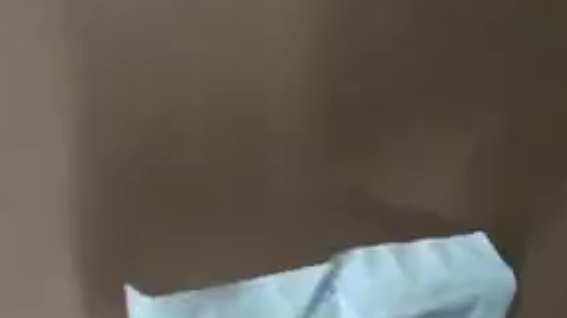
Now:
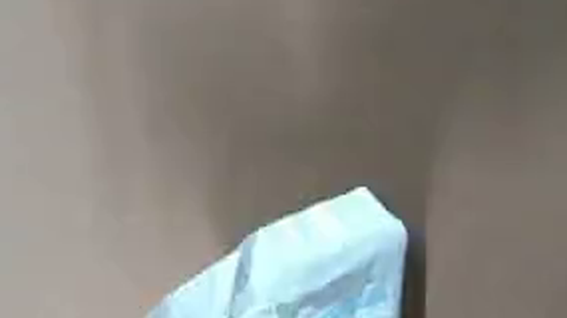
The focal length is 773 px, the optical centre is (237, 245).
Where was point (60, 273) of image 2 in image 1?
out of view
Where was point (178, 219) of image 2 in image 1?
out of view
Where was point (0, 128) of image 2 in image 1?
out of view
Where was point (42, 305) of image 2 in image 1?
out of view
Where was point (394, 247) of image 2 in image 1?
moved
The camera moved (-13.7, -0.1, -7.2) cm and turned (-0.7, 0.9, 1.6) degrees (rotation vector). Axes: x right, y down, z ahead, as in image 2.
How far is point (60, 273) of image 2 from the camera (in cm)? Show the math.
In image 1: out of view, so can't triangulate
Estimated depth ≈ 18.0 cm
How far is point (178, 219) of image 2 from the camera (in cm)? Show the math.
In image 1: out of view, so can't triangulate
Estimated depth ≈ 18.5 cm
